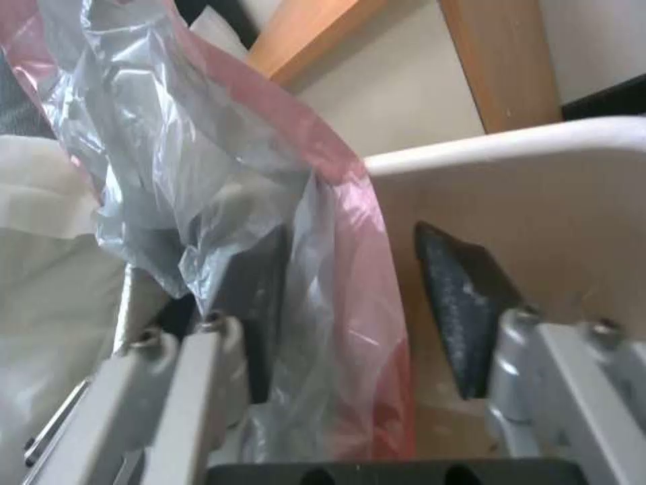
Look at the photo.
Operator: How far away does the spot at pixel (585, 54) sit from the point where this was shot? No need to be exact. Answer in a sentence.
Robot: The spot at pixel (585, 54) has a depth from the camera of 0.53 metres.
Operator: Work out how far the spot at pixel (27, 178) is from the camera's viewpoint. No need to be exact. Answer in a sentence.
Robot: Seen from the camera, the spot at pixel (27, 178) lies at a depth of 0.34 metres.
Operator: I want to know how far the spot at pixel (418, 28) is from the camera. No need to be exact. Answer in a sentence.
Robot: Relative to the camera, the spot at pixel (418, 28) sits at a depth of 0.27 metres.
